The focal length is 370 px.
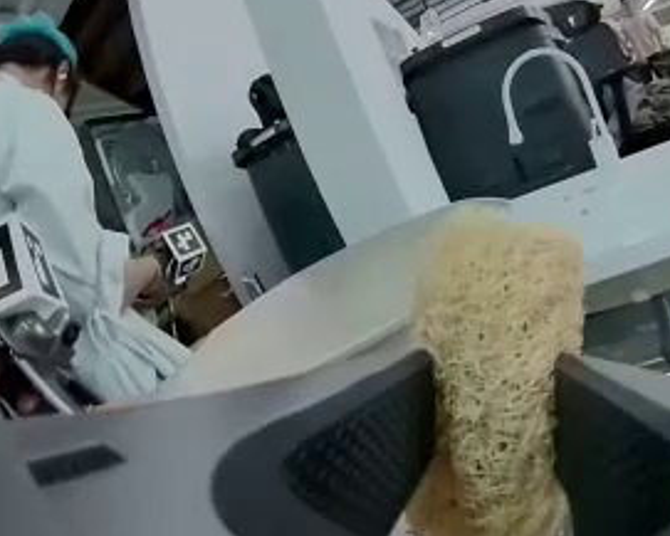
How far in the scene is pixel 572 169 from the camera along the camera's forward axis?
944mm

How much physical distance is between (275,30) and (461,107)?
591mm

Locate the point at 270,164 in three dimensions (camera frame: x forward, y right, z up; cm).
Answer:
(139.6, -24.4, 36.4)

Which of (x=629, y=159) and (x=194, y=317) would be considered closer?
(x=629, y=159)

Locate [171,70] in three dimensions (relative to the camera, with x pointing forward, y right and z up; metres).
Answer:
(1.560, -0.763, 0.792)

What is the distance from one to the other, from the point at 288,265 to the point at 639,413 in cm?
152.6

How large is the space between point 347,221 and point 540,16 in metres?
0.865

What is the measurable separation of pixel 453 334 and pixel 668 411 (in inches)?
2.04

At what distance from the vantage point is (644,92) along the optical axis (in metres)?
1.085

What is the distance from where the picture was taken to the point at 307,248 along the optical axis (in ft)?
4.801

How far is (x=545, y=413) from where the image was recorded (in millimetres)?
86

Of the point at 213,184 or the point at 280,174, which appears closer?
the point at 280,174

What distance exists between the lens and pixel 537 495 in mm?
90

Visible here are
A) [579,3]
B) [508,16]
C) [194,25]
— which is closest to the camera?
[508,16]

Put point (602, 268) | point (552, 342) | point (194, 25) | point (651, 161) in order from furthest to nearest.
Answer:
point (194, 25)
point (651, 161)
point (602, 268)
point (552, 342)

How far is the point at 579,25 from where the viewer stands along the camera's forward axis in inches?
48.67

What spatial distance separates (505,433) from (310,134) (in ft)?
2.958

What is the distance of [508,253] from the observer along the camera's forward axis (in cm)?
8.5

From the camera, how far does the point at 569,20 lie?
1231 mm

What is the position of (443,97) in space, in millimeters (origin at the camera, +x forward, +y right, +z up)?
(1065, 315, 534)

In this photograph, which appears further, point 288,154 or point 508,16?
point 288,154

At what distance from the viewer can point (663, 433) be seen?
4.7cm

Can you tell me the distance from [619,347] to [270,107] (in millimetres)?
1432
